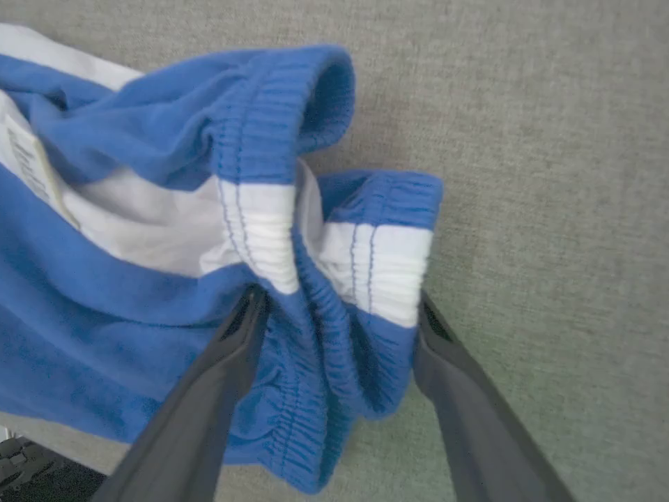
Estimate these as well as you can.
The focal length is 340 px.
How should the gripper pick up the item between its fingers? Close the fingers firmly on the bunched folds and lift slowly so it doesn't slip out.
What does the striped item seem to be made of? It seems to be made of soft, flexible cloth.
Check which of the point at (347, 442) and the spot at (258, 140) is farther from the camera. The point at (347, 442) is the farther one.
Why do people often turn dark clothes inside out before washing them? It reduces rubbing on the outer side, which helps the colour last longer.
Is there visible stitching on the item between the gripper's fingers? Yes, there is.
